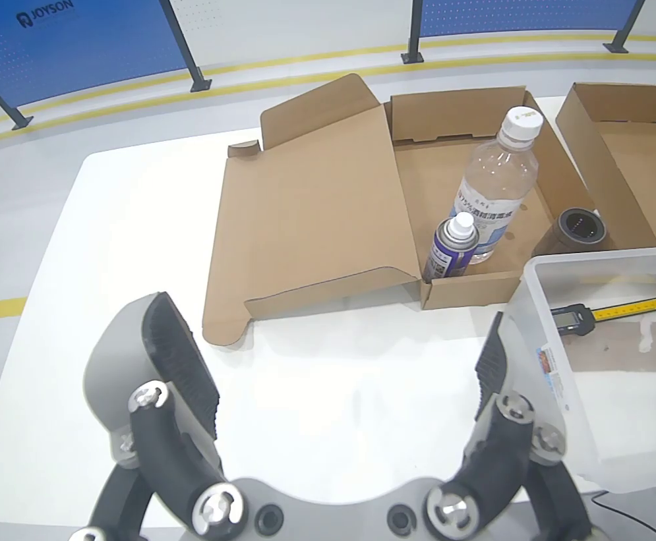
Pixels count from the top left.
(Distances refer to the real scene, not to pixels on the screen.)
dist the point at <55, 512> to the point at <577, 66>? Roughly is fine. -> 304 cm
Estimate the camera's range to the point at <89, 463>. Roughly is fine. -> 33 cm
Locate any bin with one point. -> <531, 278>
